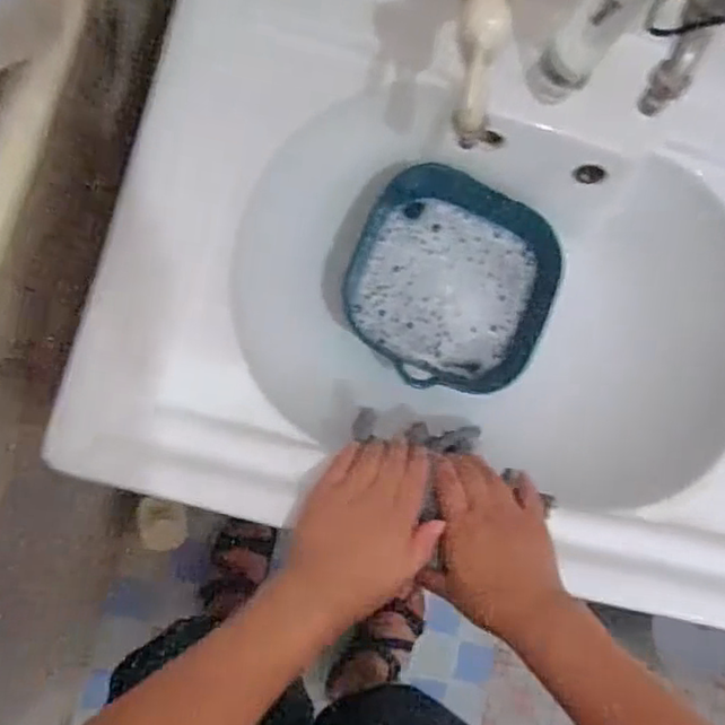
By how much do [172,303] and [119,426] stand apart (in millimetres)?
97

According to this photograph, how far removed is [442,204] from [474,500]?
301 mm

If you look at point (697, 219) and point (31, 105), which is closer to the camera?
point (31, 105)

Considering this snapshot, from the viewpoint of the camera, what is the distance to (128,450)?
0.521 metres

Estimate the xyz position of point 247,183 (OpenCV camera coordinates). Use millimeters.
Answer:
(-88, -137, 572)

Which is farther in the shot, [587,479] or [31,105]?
[587,479]

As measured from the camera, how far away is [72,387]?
50.9cm

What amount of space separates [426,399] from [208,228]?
257 millimetres

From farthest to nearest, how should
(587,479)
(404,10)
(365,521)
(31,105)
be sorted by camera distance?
(587,479) > (404,10) > (365,521) > (31,105)

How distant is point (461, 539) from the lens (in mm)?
511

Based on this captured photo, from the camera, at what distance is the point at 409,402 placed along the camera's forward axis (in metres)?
0.683

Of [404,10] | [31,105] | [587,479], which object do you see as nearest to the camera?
[31,105]

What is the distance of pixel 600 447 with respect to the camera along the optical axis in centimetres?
65.4

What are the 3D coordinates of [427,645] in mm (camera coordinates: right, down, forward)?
(113, 492, 1257)

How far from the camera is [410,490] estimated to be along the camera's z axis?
526 millimetres

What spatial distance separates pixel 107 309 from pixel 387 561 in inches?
10.33

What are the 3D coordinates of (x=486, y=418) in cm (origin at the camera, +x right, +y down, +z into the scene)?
(11.6, 5.3, 68.3)

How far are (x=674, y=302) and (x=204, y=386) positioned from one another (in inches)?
16.02

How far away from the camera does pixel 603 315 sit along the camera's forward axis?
2.179 ft

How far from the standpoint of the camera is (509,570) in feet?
1.602

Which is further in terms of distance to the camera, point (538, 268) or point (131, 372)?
point (538, 268)

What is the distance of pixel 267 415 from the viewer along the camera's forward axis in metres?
0.555

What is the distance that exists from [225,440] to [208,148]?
8.63 inches
